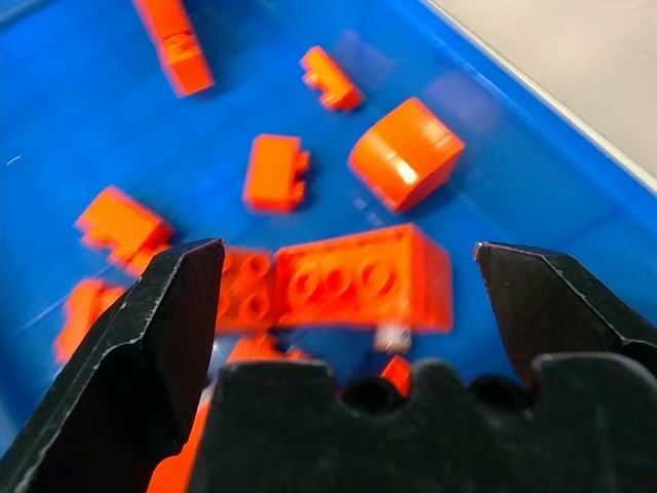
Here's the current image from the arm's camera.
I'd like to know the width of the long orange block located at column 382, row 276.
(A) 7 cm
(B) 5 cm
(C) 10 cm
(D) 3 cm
D

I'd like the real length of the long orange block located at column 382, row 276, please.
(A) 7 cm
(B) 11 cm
A

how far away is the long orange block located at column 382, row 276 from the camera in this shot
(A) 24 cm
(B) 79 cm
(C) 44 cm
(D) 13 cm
D

